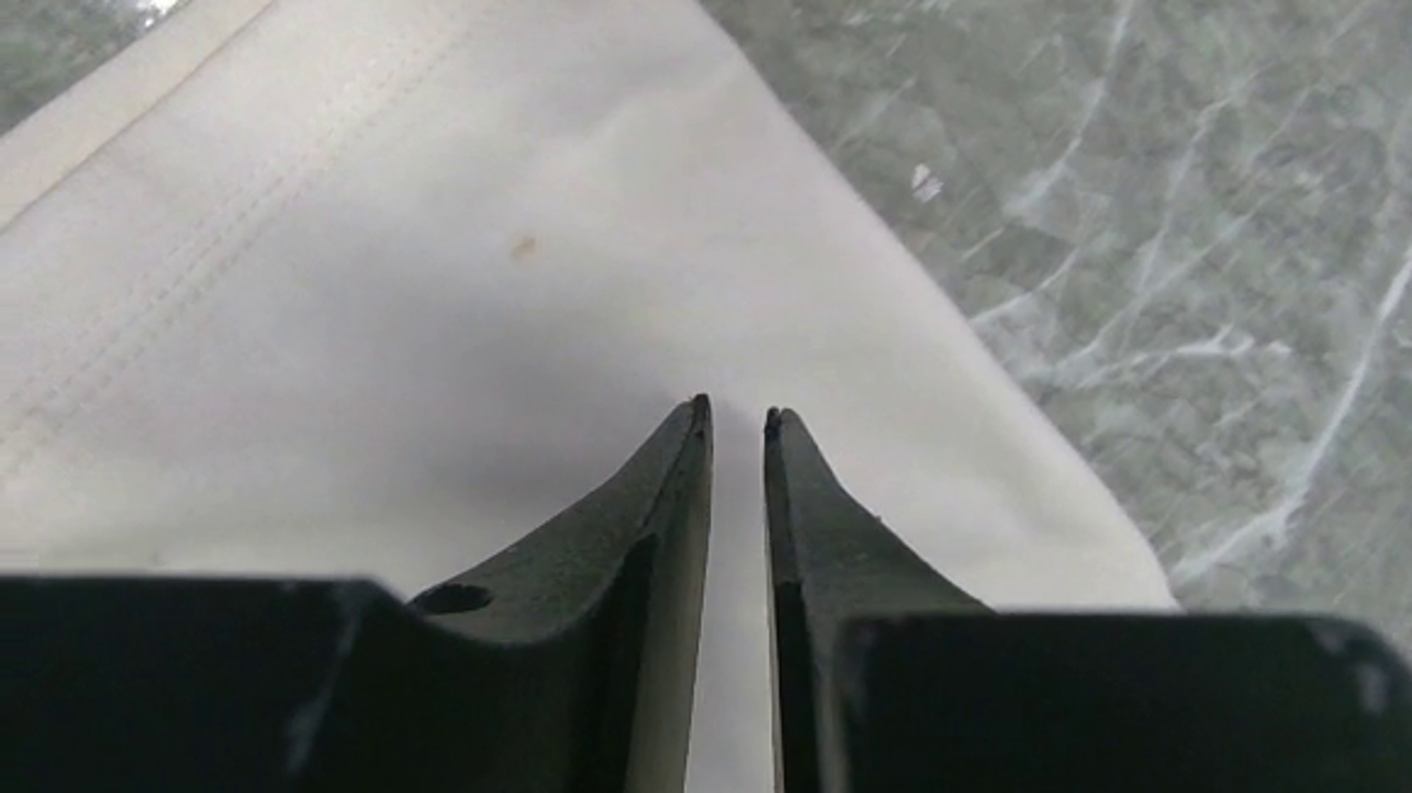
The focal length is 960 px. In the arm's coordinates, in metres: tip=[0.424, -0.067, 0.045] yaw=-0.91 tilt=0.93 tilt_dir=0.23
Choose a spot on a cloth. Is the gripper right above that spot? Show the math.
Cloth: at (402, 246)
Spot straight below the gripper: (670, 403)
Error right in the image ≈ -0.046 m
Error up in the image ≈ 0.028 m
Image right, in the arm's axes = (cos(yaw), sin(yaw)) = (cos(-0.91), sin(-0.91)) = (0.614, -0.790)
Image up, in the arm's axes = (-sin(yaw), cos(yaw)) = (0.790, 0.614)
Move = error right × image right + error up × image up = -0.046 × (0.614, -0.790) + 0.028 × (0.790, 0.614) = (-0.006, 0.054) m
Goal = tip + move = (0.424, -0.067) + (-0.006, 0.054) = (0.418, -0.013) m
Distance to move = √((-0.006)² + 0.054²) = 0.054 m
Lined up (within 0.02 m)? 0.054 ≥ 0.02, so no
